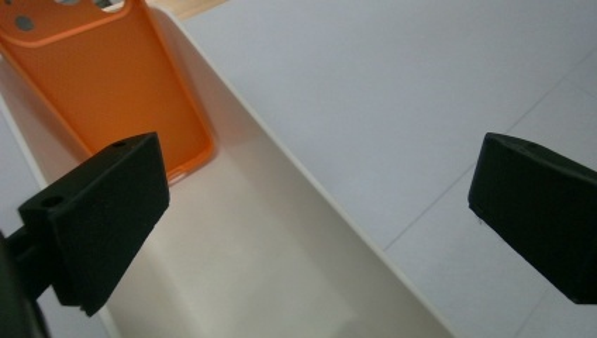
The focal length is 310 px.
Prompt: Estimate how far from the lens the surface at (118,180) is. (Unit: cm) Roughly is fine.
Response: 7

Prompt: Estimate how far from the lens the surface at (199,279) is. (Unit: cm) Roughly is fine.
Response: 20

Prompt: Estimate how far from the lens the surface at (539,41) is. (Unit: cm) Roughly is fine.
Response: 34

